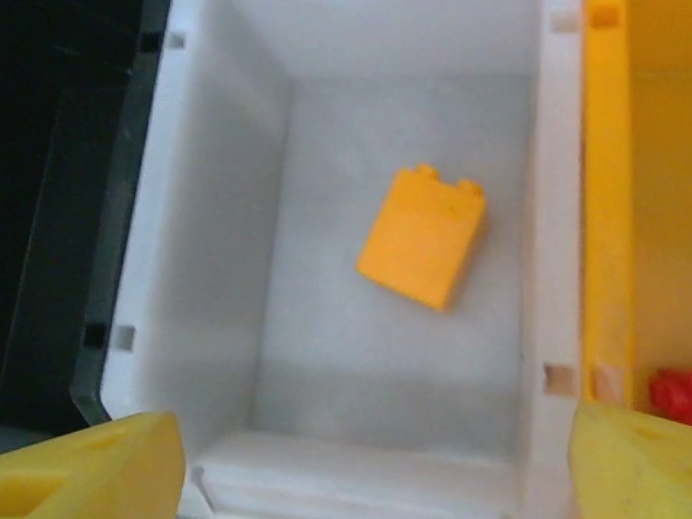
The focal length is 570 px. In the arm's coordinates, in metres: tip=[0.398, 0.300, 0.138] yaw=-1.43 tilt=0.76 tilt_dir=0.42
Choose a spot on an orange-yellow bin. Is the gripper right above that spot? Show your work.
Orange-yellow bin: at (688, 3)
Where the gripper would land: (457, 409)
Error right in the image ≈ 0.082 m
Error up in the image ≈ 0.118 m
Image right, in the arm's axes = (cos(yaw), sin(yaw)) = (cos(-1.43), sin(-1.43)) = (0.140, -0.990)
Image up, in the arm's axes = (-sin(yaw), cos(yaw)) = (0.990, 0.140)
Move = error right * image right + error up * image up = 0.082 * (0.140, -0.990) + 0.118 * (0.990, 0.140) = (0.128, -0.065) m
New position = tip + move = (0.398, 0.300) + (0.128, -0.065) = (0.526, 0.235) m
Length of the move = sqrt(0.128^2 + (-0.065)^2) = 0.144 m
Lined up (within 0.02 m)? 0.144 >= 0.02, so no
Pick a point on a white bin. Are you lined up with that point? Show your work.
White bin: at (239, 207)
Where the gripper would land: (457, 409)
Error right in the image ≈ -0.067 m
Error up in the image ≈ 0.069 m
Image right, in the arm's axes = (cos(yaw), sin(yaw)) = (cos(-1.43), sin(-1.43)) = (0.140, -0.990)
Image up, in the arm's axes = (-sin(yaw), cos(yaw)) = (0.990, 0.140)
Move = error right * image right + error up * image up = -0.067 * (0.140, -0.990) + 0.069 * (0.990, 0.140) = (0.059, 0.076) m
New position = tip + move = (0.398, 0.300) + (0.059, 0.076) = (0.457, 0.376) m
Length of the move = sqrt(0.059^2 + 0.076^2) = 0.096 m
Lined up (within 0.02 m)? 0.096 >= 0.02, so no
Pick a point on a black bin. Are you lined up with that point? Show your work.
Black bin: at (21, 163)
Where the gripper would land: (457, 409)
Error right in the image ≈ -0.181 m
Error up in the image ≈ 0.104 m
Image right, in the arm's axes = (cos(yaw), sin(yaw)) = (cos(-1.43), sin(-1.43)) = (0.140, -0.990)
Image up, in the arm's axes = (-sin(yaw), cos(yaw)) = (0.990, 0.140)
Move = error right * image right + error up * image up = -0.181 * (0.140, -0.990) + 0.104 * (0.990, 0.140) = (0.078, 0.194) m
New position = tip + move = (0.398, 0.300) + (0.078, 0.194) = (0.476, 0.494) m
Length of the move = sqrt(0.078^2 + 0.194^2) = 0.209 m
Lined up (within 0.02 m)? 0.209 >= 0.02, so no
